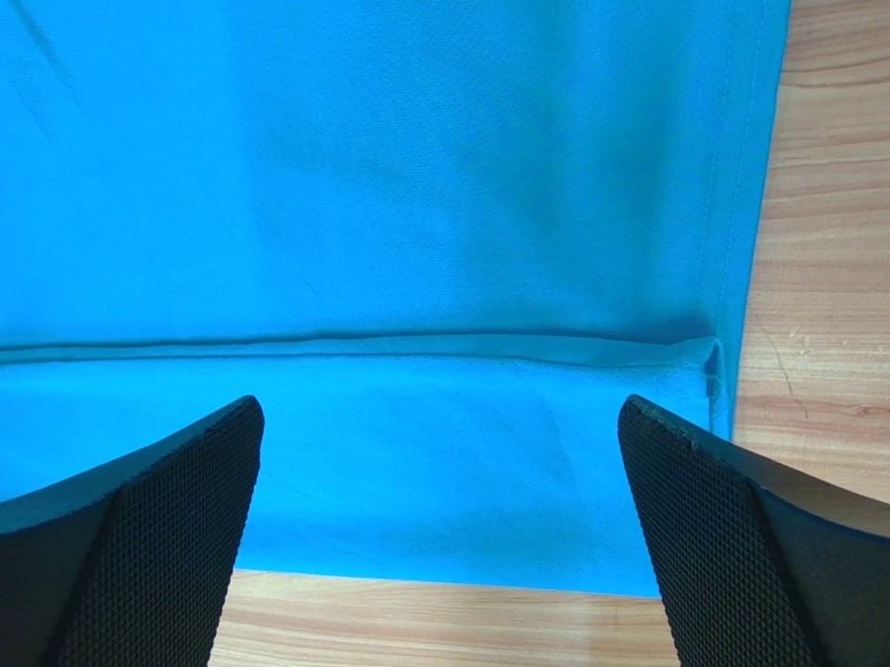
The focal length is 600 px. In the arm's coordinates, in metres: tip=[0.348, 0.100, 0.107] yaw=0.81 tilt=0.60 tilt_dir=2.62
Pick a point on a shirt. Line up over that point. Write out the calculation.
Shirt: pixel (348, 182)
Where the gripper would land: (484, 307)
Error right in the image ~ -0.052 m
Error up in the image ~ 0.047 m
Image right, in the arm's axes = (cos(yaw), sin(yaw)) = (cos(0.81), sin(0.81)) = (0.689, 0.724)
Image up, in the arm's axes = (-sin(yaw), cos(yaw)) = (-0.724, 0.689)
Move = error right * image right + error up * image up = -0.052 * (0.689, 0.724) + 0.047 * (-0.724, 0.689) = (-0.070, -0.005) m
New position = tip + move = (0.348, 0.100) + (-0.070, -0.005) = (0.278, 0.095) m
Length of the move = sqrt((-0.070)**2 + (-0.005)**2) = 0.070 m
Lined up already (within 0.02 m)? 0.070 >= 0.02, so no
